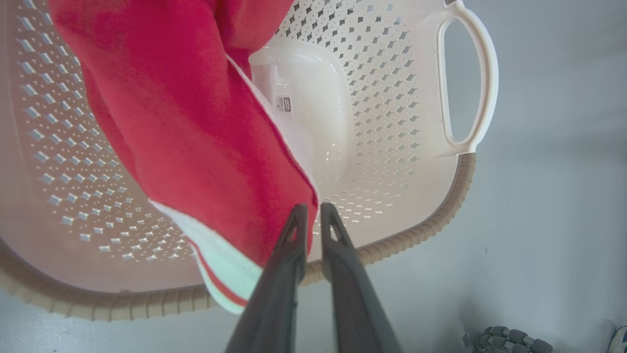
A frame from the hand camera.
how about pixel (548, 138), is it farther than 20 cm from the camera Yes
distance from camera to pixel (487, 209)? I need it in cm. Approximately 42.5 cm
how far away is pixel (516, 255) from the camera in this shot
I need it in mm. Approximately 452 mm
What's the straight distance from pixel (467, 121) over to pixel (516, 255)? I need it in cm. Approximately 27.8 cm
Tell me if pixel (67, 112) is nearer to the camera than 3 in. No
